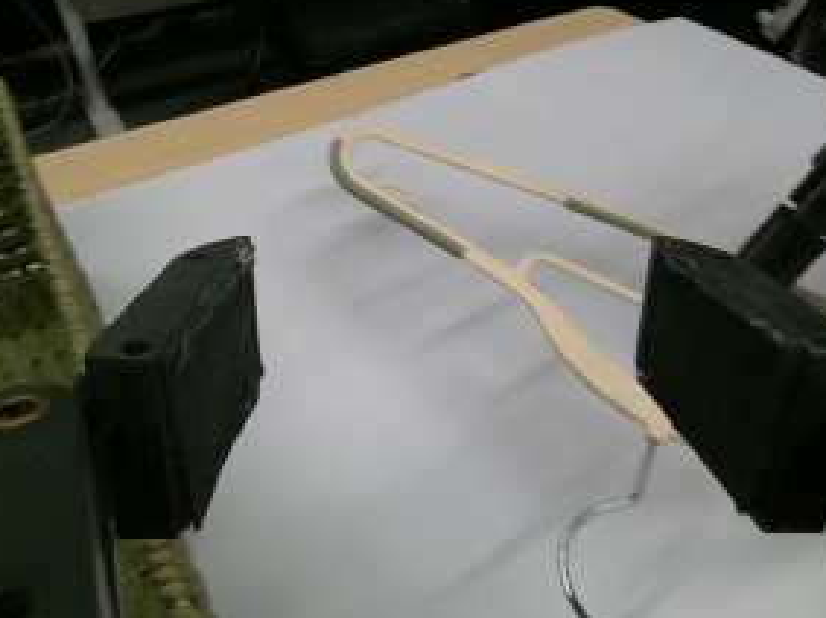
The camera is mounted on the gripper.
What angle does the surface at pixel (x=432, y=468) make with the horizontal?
0°

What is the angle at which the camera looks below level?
47°

